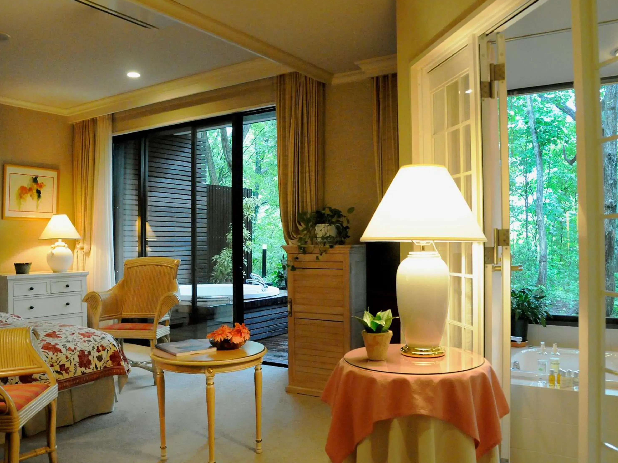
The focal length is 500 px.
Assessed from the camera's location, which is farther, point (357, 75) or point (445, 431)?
point (357, 75)

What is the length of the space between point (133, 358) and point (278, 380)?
1.65 meters

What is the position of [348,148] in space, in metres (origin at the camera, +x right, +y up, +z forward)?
(0.34, 0.70, 4.27)

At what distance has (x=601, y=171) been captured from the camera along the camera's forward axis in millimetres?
1537

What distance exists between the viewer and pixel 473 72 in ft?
7.50

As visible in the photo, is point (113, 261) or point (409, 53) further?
point (113, 261)

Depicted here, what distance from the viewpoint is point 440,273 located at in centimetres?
194

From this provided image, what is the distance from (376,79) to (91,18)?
214cm

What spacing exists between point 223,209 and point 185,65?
1.40 metres

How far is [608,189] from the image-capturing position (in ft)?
4.99

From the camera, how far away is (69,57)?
4237 millimetres

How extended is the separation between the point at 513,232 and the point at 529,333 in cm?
94

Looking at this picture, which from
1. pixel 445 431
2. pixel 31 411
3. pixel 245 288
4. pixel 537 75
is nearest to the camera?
pixel 445 431

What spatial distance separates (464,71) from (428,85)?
0.40m

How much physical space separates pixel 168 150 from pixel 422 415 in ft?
15.0

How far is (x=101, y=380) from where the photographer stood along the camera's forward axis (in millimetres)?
3301

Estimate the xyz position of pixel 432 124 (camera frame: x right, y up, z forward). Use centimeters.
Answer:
(67, 58, 274)

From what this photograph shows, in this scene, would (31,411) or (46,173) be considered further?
(46,173)

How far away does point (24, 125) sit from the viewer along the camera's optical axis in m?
5.65

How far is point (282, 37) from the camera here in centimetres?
356

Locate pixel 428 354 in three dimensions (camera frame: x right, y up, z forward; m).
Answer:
(0.47, -0.49, 1.99)

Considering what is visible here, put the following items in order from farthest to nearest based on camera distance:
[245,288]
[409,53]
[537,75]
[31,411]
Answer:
[245,288] → [537,75] → [409,53] → [31,411]

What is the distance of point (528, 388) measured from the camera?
8.36 ft
